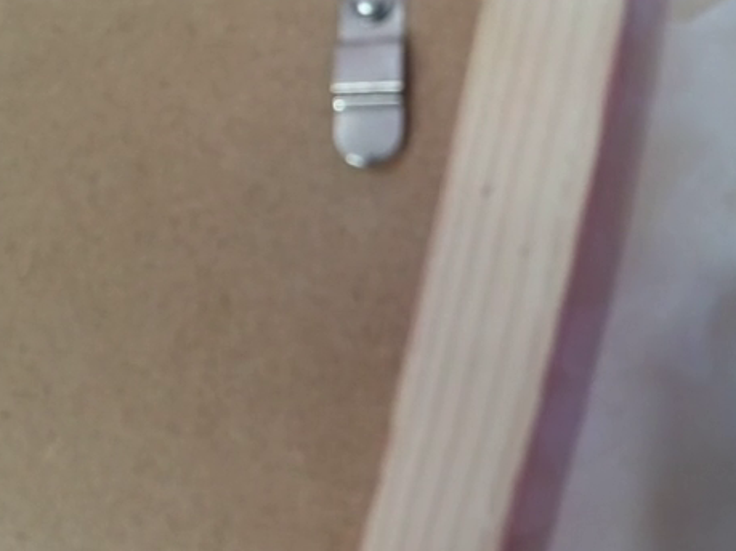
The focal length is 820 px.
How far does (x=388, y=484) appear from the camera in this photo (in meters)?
0.101

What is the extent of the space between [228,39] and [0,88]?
0.035 metres

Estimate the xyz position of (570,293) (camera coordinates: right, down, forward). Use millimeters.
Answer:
(24, 2, 97)

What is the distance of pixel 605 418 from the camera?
9.5cm

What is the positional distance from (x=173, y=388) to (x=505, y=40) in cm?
6.2

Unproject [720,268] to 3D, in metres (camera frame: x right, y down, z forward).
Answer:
(0.042, -0.001, 0.092)

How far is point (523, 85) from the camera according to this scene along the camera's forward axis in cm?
9.9

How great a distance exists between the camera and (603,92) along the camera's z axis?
3.78 inches

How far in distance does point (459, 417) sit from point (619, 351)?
0.021 meters

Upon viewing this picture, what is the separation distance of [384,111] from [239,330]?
3.4cm

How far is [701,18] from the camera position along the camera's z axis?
0.093 m

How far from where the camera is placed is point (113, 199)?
10.9cm

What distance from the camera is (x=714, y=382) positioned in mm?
92

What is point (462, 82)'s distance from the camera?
0.331ft

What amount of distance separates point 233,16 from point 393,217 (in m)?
0.035

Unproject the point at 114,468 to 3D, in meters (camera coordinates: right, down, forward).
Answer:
(-0.035, 0.027, 0.108)

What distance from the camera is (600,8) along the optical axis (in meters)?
0.096
